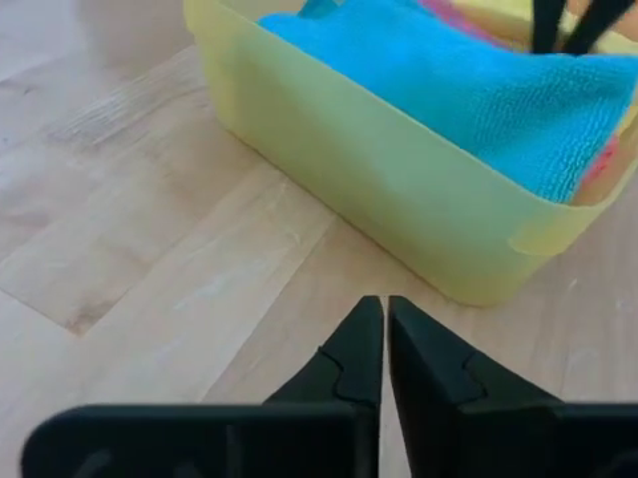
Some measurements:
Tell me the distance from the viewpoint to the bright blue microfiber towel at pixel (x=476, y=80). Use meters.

Estimated at 0.150 meters.

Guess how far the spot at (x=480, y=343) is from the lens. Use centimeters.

About 15.4 centimeters.

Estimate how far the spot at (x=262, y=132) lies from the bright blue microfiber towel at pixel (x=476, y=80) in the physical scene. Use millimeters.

I get 91 millimeters.

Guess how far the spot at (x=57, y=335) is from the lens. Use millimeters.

It's about 145 millimeters away.

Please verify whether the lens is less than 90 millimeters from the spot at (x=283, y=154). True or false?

False.

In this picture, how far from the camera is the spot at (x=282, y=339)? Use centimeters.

Roughly 15.0 centimeters from the viewpoint.

